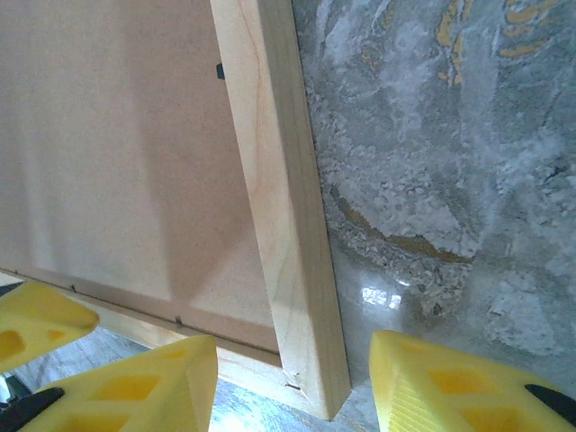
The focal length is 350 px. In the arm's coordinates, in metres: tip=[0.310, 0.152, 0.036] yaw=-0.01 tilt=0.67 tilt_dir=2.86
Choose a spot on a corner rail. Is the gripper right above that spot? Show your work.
Corner rail: at (271, 180)
Going straight down, the gripper lands at: (313, 332)
Gap right in the picture ~ -0.012 m
Gap up in the picture ~ 0.043 m
Picture right, in the arm's axes = (cos(yaw), sin(yaw)) = (cos(-0.01), sin(-0.01)) = (1.000, -0.010)
Picture up, in the arm's axes = (-sin(yaw), cos(yaw)) = (0.010, 1.000)
Move = gap right * picture right + gap up * picture up = -0.012 * (1.000, -0.010) + 0.043 * (0.010, 1.000) = (-0.012, 0.043) m
New position = tip + move = (0.310, 0.152) + (-0.012, 0.043) = (0.298, 0.195) m
Length of the move = sqrt((-0.012)**2 + 0.043**2) = 0.045 m
Lined up (within 0.02 m)? 0.045 >= 0.02, so no
